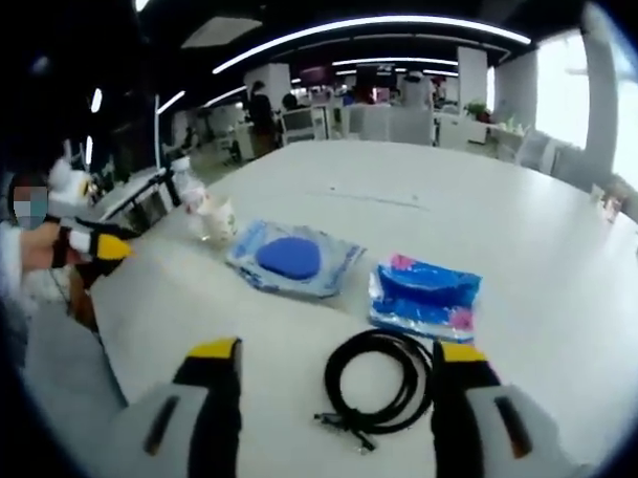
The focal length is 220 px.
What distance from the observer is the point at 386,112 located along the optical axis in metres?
1.13

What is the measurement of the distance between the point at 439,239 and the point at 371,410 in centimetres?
28.0

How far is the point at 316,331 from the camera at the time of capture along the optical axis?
0.758 ft

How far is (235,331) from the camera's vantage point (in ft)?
0.79

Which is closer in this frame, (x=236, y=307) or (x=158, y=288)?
(x=236, y=307)

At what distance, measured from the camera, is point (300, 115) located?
100.96 inches

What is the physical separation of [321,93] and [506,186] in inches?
130.79

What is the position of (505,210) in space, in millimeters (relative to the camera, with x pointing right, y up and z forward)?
(426, 72, 367)

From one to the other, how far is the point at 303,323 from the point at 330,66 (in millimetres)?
3732

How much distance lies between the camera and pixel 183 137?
4380 millimetres

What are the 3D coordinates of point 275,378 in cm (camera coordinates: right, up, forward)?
(-4.8, -14.2, 18.9)

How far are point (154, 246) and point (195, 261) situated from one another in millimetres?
212

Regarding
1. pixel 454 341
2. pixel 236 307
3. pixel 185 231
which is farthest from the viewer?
pixel 185 231

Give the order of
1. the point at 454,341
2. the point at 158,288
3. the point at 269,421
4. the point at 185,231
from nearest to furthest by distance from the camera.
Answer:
the point at 269,421, the point at 454,341, the point at 158,288, the point at 185,231

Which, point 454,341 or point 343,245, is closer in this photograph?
point 454,341

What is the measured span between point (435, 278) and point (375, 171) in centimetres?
43.6

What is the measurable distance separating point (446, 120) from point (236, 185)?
275.7cm

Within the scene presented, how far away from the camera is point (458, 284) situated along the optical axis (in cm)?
20.5

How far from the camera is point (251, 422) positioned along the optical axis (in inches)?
5.84

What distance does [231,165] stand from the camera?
4027mm

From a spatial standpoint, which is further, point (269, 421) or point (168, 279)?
point (168, 279)

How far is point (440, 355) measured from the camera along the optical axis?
0.08 meters

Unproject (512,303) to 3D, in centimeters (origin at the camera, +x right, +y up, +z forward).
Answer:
(25.4, -8.4, 19.5)
